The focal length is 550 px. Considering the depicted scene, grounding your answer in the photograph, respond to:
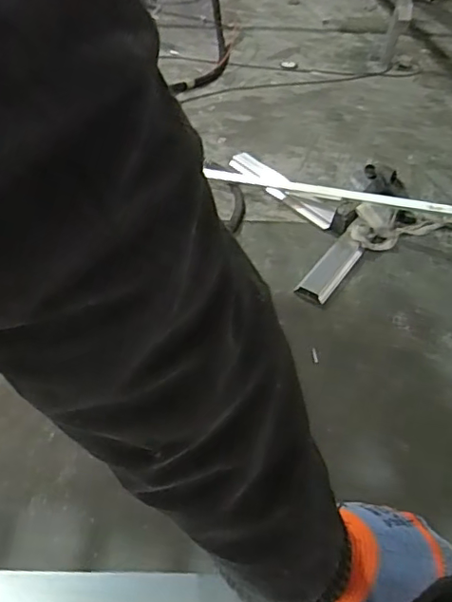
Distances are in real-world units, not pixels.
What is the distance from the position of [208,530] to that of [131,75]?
0.613 ft

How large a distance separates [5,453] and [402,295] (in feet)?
3.592

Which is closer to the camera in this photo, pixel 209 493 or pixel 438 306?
pixel 209 493

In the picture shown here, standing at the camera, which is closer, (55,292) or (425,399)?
(55,292)

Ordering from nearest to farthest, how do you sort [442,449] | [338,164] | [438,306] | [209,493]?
1. [209,493]
2. [442,449]
3. [438,306]
4. [338,164]

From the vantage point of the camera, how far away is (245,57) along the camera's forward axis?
2.655 m

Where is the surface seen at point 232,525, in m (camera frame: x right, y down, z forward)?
(0.003, 0.097, 0.235)

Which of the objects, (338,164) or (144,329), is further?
(338,164)

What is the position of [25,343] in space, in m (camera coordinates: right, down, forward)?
(-0.062, 0.013, 0.168)

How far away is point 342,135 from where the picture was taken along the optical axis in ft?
7.247

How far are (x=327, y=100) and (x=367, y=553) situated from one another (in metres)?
2.367

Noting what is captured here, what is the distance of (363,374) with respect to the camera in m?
1.329

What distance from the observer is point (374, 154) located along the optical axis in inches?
84.01

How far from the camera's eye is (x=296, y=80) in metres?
2.544

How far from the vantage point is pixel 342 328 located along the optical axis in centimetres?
143.1

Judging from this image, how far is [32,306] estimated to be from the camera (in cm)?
14.6

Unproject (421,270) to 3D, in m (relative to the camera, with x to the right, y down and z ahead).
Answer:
(0.578, -0.091, 1.640)

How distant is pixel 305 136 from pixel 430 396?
1284 millimetres

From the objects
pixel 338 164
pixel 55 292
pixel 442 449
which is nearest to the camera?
pixel 55 292

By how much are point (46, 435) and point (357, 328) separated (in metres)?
0.807

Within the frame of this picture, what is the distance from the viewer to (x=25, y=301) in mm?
144

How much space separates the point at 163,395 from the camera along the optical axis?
0.183m

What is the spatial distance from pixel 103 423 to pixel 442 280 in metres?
1.583
